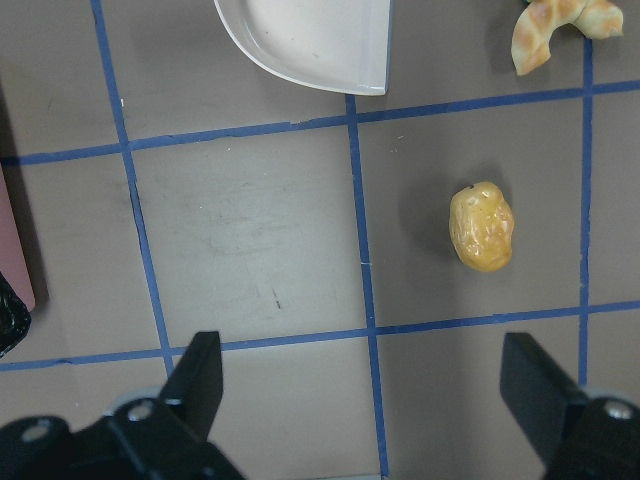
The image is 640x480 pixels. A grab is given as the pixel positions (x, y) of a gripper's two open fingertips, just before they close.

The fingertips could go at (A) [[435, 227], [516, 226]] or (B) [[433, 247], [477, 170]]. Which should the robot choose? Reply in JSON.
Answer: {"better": "A", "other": "slips"}

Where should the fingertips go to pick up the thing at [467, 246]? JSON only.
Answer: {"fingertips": [[449, 259], [503, 191]]}

